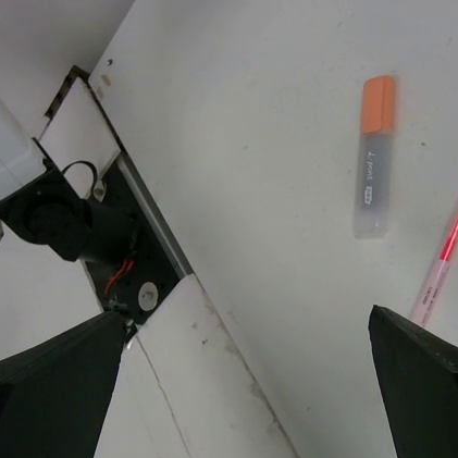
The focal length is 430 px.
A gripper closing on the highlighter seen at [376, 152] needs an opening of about 24 mm.
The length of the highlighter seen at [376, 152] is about 117 mm.
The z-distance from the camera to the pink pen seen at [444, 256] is 269 mm.
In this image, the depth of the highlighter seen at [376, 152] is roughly 304 mm.
